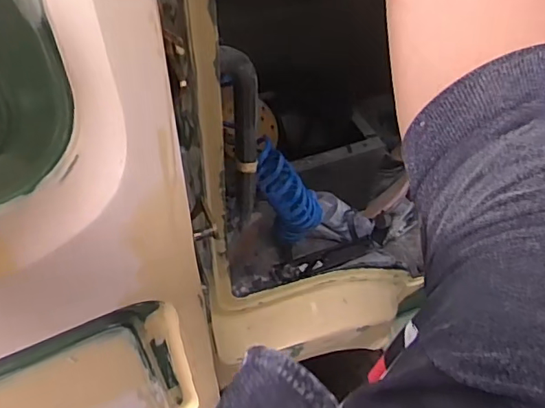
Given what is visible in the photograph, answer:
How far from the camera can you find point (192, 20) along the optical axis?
0.380 m

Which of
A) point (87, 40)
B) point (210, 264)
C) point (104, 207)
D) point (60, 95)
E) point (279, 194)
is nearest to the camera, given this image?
point (87, 40)

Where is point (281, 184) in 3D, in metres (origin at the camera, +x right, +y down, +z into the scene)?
(0.012, -0.027, 0.708)

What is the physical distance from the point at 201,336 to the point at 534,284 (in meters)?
0.418

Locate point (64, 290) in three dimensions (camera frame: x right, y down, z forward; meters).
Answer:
(-0.153, 0.064, 0.389)

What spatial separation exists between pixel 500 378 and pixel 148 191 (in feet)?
0.802

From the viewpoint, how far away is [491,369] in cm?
18.6

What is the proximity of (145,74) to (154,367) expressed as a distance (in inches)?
15.05

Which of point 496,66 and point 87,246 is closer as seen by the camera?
point 496,66

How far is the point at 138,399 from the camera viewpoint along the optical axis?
23.30 inches

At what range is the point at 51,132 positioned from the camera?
31.3cm

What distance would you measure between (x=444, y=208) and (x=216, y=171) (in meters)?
0.328

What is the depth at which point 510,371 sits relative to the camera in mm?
182

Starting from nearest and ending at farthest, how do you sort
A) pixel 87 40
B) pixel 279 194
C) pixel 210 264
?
pixel 87 40 < pixel 210 264 < pixel 279 194

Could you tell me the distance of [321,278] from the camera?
33.76 inches

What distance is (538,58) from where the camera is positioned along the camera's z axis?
0.197 meters

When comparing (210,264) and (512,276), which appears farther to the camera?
(210,264)

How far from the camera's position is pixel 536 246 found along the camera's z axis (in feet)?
0.619

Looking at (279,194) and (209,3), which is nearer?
(209,3)

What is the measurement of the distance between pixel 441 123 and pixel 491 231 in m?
0.048

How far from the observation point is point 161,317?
0.509 m

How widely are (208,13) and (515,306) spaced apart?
0.975 feet

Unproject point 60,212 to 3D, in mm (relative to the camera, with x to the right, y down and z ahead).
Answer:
(-138, 6, 343)
